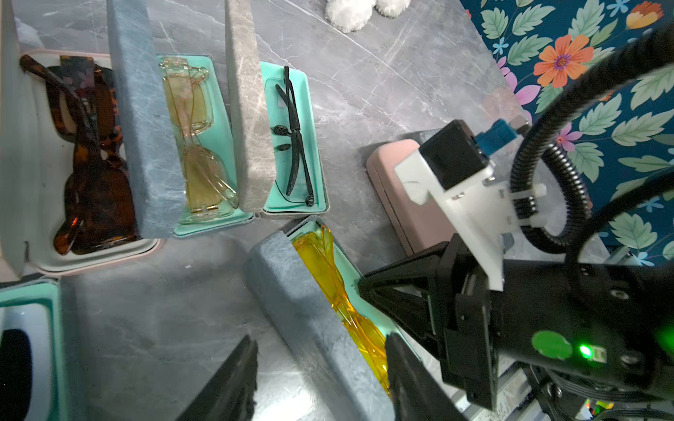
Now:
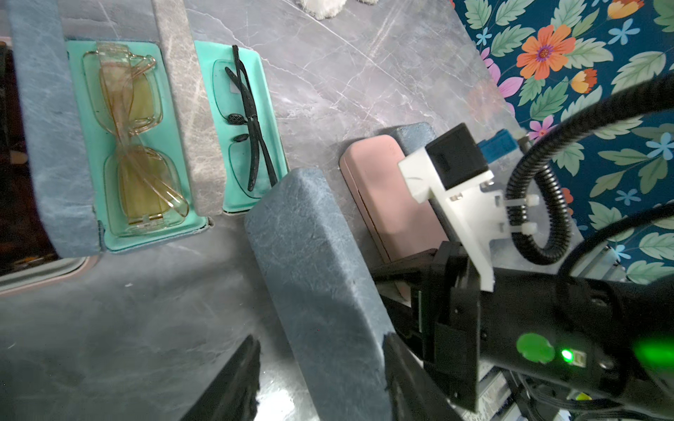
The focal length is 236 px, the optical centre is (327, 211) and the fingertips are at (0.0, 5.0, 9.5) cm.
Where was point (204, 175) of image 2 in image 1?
[258, 173]
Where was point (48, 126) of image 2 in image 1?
[151, 127]
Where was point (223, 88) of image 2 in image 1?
[272, 103]
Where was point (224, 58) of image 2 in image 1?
[275, 77]
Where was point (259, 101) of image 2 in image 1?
[301, 114]
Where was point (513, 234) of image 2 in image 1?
[523, 228]
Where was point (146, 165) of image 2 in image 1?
[204, 162]
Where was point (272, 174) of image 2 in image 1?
[308, 179]
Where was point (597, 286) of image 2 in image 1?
[618, 276]
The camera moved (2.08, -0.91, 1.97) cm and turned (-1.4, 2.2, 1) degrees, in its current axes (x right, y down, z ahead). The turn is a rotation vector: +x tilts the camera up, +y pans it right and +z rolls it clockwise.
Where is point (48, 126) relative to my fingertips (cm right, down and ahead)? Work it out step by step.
Same point in image 1: (151, 127)
Lens distortion: small
With the camera's turn undone = (151, 127) rotated by (1.4, -2.2, -1) degrees = (133, 121)
Parallax in x = 133 - 48 = 85 px
Pixels from centre = 133 - 327 = -194 px
Depth = (focal length * move right - pixels from centre * move ahead) / parallax = (236 * 2.08 - (-194) * 1.97) / 85 = (490.88 - (-382.18)) / 85 = 873.06 / 85 = 10.3 cm
Right of the camera ~ -12.2 cm
Down from the camera ~ -3.5 cm
Offset = (right, down, depth) - fingertips = (-12.2, -3.5, 10.3) - (0.0, 5.0, 9.5) = (-12.2, -8.5, 0.8) cm
Between the fingers? no
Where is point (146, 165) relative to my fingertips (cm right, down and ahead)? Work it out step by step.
Same point in image 1: (204, 162)
Lens distortion: small
With the camera's turn undone = (204, 162) rotated by (1.4, -2.2, -1) degrees = (191, 157)
Parallax in x = 191 - 146 = 45 px
Pixels from centre = 191 - 327 = -136 px
Depth = (focal length * move right - pixels from centre * move ahead) / parallax = (236 * 2.08 - (-136) * 1.97) / 45 = (490.88 - (-267.92)) / 45 = 758.8 / 45 = 16.9 cm
Right of the camera ~ -12.9 cm
Down from the camera ~ -3.1 cm
Offset = (right, down, depth) - fingertips = (-12.9, -3.1, 16.9) - (0.0, 5.0, 9.5) = (-12.9, -8.1, 7.4) cm
Between the fingers? no
